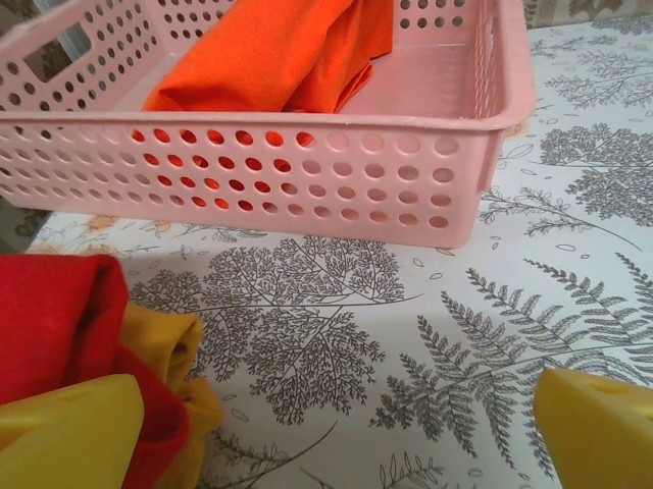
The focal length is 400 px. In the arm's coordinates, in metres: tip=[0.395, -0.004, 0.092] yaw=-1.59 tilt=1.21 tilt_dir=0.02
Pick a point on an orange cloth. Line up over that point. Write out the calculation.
Orange cloth: at (289, 55)
Where the gripper would land: (362, 472)
Offset right in the picture ~ -0.023 m
Offset up in the picture ~ 0.193 m
Picture right, in the arm's axes = (cos(yaw), sin(yaw)) = (cos(-1.59), sin(-1.59)) = (-0.019, -1.000)
Picture up, in the arm's axes = (-sin(yaw), cos(yaw)) = (1.000, -0.019)
Move = offset right * picture right + offset up * picture up = -0.023 * (-0.019, -1.000) + 0.193 * (1.000, -0.019) = (0.193, 0.019) m
New position = tip + move = (0.395, -0.004) + (0.193, 0.019) = (0.588, 0.015) m
Distance to move = sqrt(0.193**2 + 0.019**2) = 0.194 m
Lined up to begin with (within 0.02 m)? 0.194 >= 0.02, so no
